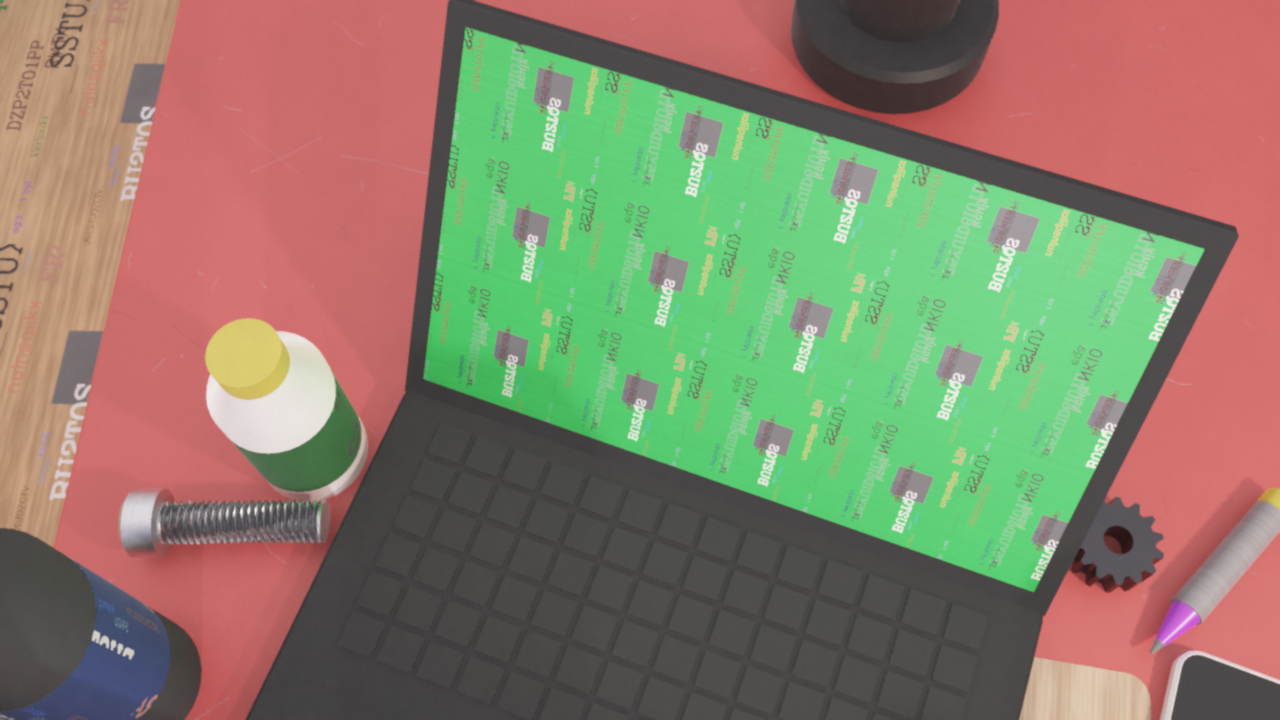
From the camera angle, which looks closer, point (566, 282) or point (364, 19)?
point (566, 282)

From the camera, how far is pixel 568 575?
0.554 metres

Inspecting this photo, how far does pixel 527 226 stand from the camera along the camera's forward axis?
530 millimetres

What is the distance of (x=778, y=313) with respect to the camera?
0.514 metres

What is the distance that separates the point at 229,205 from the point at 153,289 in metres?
0.059

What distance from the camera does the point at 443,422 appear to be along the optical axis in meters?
0.586

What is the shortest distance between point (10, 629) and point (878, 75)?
0.468 meters

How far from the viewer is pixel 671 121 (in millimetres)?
487

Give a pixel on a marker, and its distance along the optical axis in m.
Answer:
[1222, 569], 0.552 m

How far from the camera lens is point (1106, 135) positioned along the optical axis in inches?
26.15

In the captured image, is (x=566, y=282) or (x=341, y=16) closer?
(x=566, y=282)

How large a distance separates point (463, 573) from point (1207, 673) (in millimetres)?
328

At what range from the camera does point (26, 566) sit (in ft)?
1.362

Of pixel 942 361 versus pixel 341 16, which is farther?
pixel 341 16

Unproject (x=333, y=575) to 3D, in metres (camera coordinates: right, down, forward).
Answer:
(-0.137, 0.096, 0.556)

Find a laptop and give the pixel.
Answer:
(731, 406)

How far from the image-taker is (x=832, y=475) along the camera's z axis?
54.4 centimetres

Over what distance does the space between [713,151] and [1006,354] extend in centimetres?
14.1

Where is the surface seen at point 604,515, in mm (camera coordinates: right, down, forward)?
(-16, 71, 565)
